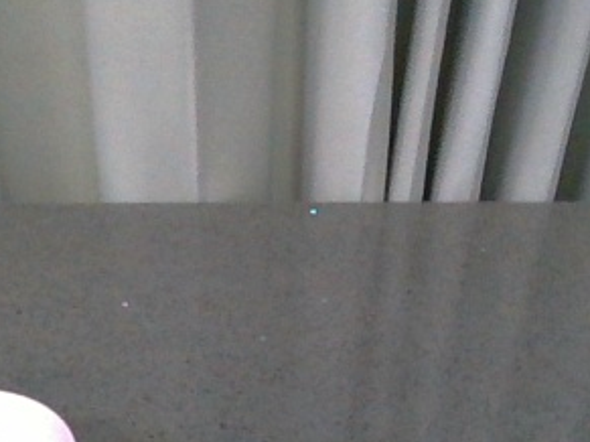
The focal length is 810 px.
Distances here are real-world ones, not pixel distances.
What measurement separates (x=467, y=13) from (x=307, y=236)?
21.2cm

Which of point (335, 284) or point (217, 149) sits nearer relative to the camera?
point (335, 284)

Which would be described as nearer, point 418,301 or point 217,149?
point 418,301

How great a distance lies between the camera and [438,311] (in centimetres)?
59.0

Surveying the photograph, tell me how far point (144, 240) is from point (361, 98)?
21.2 cm

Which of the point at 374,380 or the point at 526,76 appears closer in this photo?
the point at 374,380

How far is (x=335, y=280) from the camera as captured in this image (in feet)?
2.045

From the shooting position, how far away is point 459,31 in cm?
67.8

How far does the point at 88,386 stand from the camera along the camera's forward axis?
19.07 inches

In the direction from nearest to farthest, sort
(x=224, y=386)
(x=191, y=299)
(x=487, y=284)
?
1. (x=224, y=386)
2. (x=191, y=299)
3. (x=487, y=284)

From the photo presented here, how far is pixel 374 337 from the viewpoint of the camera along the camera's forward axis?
0.554 metres

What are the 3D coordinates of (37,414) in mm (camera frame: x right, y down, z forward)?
(-132, 99, 395)

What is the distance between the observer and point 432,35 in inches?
26.15

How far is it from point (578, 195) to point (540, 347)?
0.267m

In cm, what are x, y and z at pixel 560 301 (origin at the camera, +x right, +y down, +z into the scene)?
(19.2, 6.0, 61.0)

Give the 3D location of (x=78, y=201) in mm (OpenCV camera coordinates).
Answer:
(-204, -18, 750)

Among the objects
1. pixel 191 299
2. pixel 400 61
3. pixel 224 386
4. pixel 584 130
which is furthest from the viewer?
pixel 584 130

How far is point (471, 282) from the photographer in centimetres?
63.0

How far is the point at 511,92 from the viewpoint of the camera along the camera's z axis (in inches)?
27.95

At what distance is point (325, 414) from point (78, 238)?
29.6 centimetres

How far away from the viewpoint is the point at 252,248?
0.668 m

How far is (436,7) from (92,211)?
1.088 ft

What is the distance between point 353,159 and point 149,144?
0.579ft
